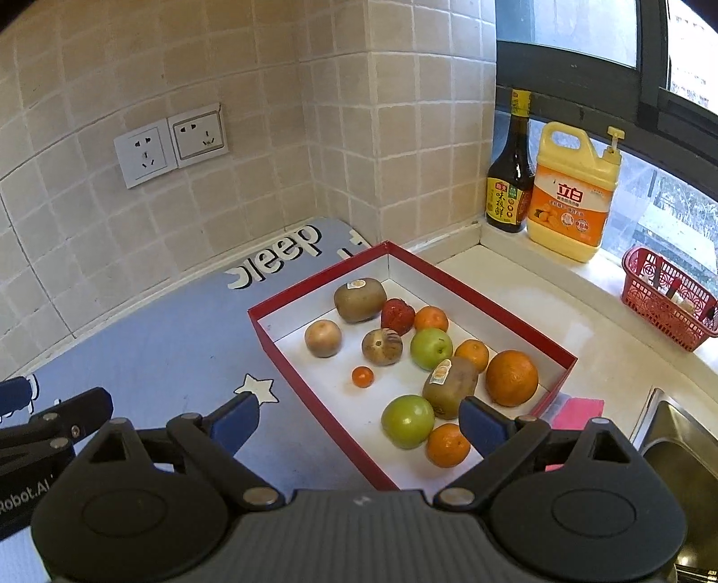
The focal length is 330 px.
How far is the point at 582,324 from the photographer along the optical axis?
45.4cm

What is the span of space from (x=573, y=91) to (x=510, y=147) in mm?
166

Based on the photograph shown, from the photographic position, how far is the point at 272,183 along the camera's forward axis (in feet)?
1.78

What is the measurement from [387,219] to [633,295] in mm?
408

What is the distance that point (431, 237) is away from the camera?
56.3cm

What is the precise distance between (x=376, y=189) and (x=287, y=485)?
1.284 feet

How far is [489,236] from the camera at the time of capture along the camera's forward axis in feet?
1.99

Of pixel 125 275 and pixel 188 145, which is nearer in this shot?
pixel 188 145

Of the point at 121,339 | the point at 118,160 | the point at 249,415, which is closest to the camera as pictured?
the point at 249,415

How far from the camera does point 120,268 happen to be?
0.44 metres

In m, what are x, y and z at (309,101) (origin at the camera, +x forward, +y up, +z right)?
(0.468, 0.362, -0.086)

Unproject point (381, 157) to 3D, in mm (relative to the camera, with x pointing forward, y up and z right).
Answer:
(419, 220, 27)

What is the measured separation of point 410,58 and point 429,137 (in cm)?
12.8

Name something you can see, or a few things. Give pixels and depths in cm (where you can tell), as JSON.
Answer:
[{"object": "strawberry", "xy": [396, 315], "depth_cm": 40.8}, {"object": "yellow detergent jug", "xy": [571, 192], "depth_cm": 43.8}, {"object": "red basket", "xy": [665, 298]}, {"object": "sink", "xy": [672, 449]}, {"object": "red box", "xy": [314, 358], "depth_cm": 41.0}, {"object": "dark sauce bottle", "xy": [509, 166], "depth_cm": 51.2}]

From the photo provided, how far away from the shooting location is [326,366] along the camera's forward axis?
401mm

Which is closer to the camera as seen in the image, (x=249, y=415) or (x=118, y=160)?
(x=249, y=415)

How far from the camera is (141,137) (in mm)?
357

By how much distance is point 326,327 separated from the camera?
0.39 m
